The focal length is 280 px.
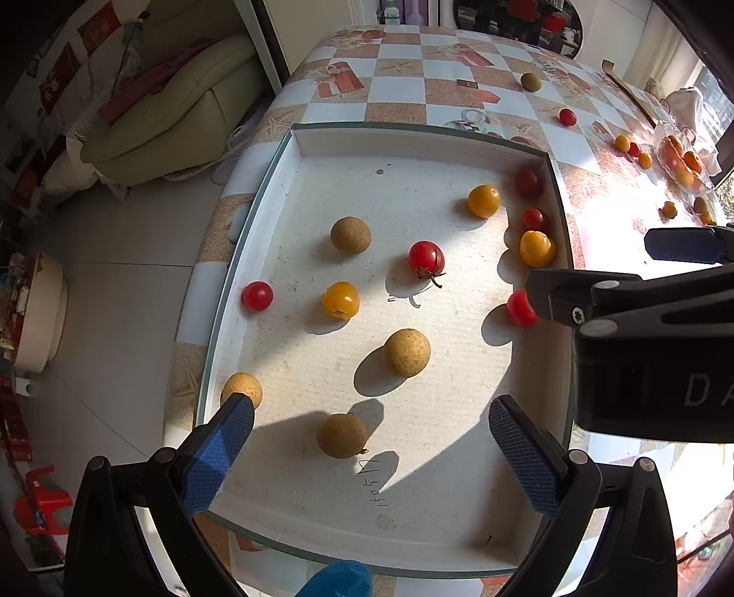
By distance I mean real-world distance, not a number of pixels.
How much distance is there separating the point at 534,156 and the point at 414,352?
181 millimetres

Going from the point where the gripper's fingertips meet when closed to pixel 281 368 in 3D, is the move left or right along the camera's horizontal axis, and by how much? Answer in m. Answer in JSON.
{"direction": "left", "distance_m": 0.056}

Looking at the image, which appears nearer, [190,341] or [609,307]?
[609,307]

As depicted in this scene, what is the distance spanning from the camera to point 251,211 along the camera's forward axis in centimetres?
16.9

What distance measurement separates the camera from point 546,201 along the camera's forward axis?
17.0cm

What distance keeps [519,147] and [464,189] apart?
0.06 m

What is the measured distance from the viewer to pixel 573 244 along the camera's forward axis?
177 mm

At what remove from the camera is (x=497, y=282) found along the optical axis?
0.568 feet

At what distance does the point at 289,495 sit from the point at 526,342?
0.591ft

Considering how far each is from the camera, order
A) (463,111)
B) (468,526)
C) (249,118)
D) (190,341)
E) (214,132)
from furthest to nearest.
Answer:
(249,118) → (214,132) → (463,111) → (190,341) → (468,526)

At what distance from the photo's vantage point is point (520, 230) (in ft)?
0.60

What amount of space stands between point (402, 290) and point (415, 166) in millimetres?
109

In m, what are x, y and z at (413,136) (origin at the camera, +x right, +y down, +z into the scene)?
(0.034, -0.137, 0.187)

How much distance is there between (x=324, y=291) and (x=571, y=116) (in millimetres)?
330

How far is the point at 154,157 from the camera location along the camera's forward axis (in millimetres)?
780

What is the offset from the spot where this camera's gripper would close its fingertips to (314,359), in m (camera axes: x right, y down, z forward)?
(-0.034, -0.007, 0.040)

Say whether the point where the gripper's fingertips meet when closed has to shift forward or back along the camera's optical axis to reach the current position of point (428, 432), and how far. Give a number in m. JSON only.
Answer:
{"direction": "forward", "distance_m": 0.022}

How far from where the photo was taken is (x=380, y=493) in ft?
0.47

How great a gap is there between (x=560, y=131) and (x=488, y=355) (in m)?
0.27

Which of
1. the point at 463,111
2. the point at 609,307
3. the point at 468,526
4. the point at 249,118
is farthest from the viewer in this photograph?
the point at 249,118

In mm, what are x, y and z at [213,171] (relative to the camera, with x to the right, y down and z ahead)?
(-689, -624, 1001)

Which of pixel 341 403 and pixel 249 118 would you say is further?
pixel 249 118

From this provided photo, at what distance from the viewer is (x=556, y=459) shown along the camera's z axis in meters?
0.06

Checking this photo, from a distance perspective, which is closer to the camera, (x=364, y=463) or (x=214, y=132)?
(x=364, y=463)

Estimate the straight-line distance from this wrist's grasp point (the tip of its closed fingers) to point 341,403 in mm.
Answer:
40

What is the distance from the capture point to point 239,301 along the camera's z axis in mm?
172

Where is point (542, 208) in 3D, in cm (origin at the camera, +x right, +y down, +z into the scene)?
(13.1, -8.0, 17.6)
